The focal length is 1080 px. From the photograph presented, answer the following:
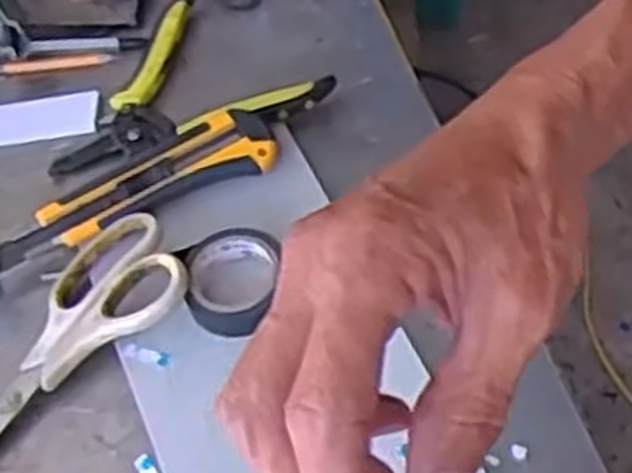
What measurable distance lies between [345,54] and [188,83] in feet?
0.330

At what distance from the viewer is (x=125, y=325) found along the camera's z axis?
0.576 meters

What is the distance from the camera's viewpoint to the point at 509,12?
170.7cm

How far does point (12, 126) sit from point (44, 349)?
6.85 inches

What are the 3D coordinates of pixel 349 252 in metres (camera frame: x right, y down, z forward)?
(0.009, 0.004, 0.275)

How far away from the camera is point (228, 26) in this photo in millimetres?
721

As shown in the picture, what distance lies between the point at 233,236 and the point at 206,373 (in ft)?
0.251

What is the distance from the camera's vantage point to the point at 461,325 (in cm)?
29.4

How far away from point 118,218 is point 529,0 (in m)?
1.237

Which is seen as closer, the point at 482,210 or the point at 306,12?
the point at 482,210

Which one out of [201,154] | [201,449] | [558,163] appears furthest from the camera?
[201,154]

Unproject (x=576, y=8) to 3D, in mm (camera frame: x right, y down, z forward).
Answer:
(427, -375, 1734)

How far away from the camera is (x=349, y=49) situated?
68.9 centimetres

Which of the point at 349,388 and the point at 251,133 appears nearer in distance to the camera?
the point at 349,388

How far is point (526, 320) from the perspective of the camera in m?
0.287

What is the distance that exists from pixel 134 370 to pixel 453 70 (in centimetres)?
120.6

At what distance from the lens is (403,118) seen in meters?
0.650

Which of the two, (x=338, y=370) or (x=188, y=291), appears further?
(x=188, y=291)

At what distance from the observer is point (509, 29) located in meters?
1.714

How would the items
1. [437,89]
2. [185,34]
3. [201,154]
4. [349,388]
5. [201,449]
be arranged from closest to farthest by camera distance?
[349,388], [201,449], [201,154], [185,34], [437,89]

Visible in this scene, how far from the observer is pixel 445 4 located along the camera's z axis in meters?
1.667

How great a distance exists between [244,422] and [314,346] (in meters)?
0.032

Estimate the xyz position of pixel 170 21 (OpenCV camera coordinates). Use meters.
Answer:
(-0.095, -0.141, 0.712)
